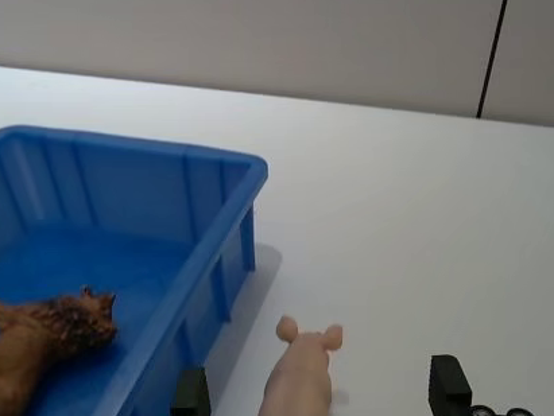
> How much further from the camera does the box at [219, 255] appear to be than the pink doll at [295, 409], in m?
0.056
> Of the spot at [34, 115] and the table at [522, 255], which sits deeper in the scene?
spot at [34, 115]
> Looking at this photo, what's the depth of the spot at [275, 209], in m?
0.401
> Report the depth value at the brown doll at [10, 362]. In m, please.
0.244
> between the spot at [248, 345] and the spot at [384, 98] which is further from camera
spot at [384, 98]
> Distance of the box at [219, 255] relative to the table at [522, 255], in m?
0.219
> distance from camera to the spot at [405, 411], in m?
0.255
